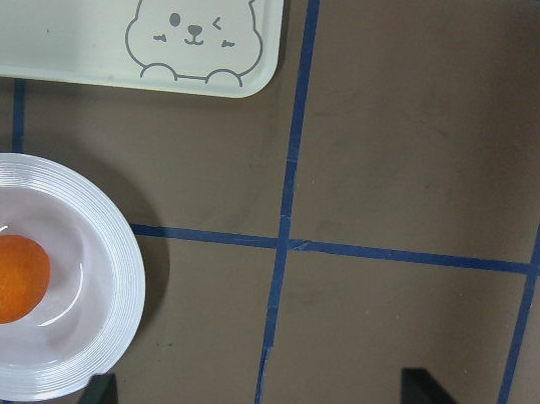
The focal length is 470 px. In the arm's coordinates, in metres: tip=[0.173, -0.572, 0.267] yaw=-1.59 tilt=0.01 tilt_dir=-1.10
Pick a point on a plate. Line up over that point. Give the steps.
Plate: at (40, 356)
Going straight down, the gripper lands at: (233, 245)
Gap right in the image ≈ -0.181 m
Gap up in the image ≈ -0.097 m
Image right, in the arm's axes = (cos(yaw), sin(yaw)) = (cos(-1.59), sin(-1.59)) = (-0.019, -1.000)
Image up, in the arm's axes = (-sin(yaw), cos(yaw)) = (1.000, -0.019)
Move = gap right * image right + gap up * image up = -0.181 * (-0.019, -1.000) + (-0.097) * (1.000, -0.019) = (-0.094, 0.183) m
New position = tip + move = (0.173, -0.572) + (-0.094, 0.183) = (0.079, -0.389) m
Distance to move = sqrt((-0.094)^2 + 0.183^2) = 0.206 m
Lined up before moving (within 0.02 m)? 0.206 >= 0.02, so no
